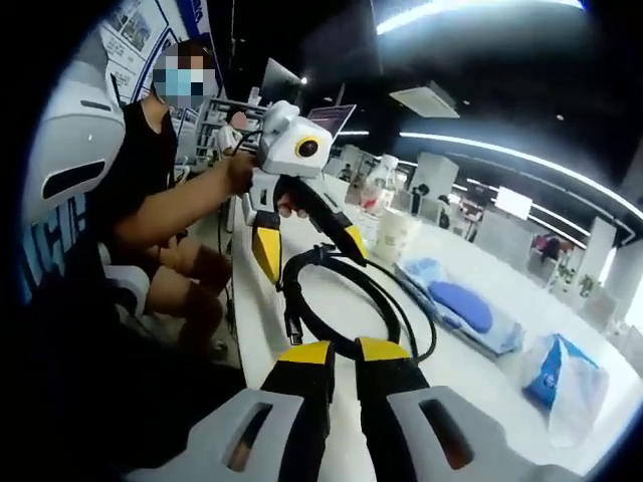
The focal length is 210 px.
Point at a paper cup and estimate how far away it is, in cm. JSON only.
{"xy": [398, 231], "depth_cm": 33.5}
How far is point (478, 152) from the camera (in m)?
3.98
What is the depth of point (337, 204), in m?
0.26
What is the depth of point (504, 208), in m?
2.60
